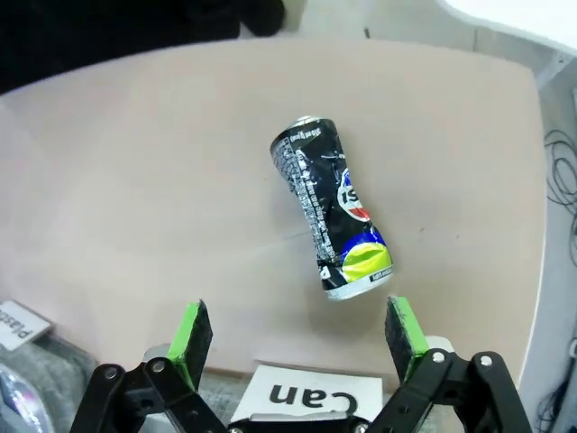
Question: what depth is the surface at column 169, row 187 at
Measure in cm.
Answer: 30.6

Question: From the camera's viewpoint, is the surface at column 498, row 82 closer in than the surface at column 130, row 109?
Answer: yes

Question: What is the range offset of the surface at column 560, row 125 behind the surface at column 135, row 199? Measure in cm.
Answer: 66.1

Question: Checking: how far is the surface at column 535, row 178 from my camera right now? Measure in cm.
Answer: 24.0

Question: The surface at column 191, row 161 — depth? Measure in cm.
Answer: 30.3

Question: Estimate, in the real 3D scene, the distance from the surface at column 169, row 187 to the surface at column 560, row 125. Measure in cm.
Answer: 146.3

